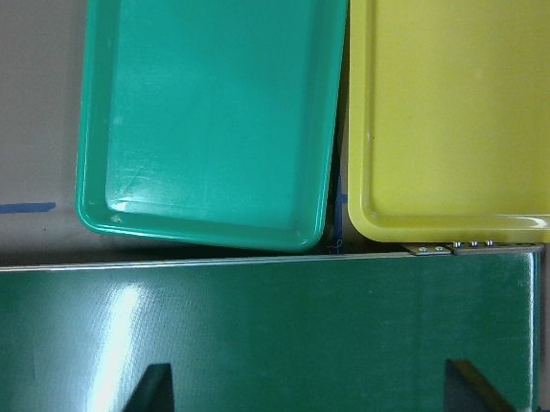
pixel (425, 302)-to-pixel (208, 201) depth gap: 2.7 inches
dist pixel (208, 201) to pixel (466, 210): 10.5 inches
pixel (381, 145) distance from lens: 18.0 inches
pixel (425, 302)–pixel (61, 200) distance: 15.1 inches
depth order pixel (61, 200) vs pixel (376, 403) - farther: pixel (61, 200)
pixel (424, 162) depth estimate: 18.0 inches
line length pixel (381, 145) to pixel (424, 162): 1.9 inches
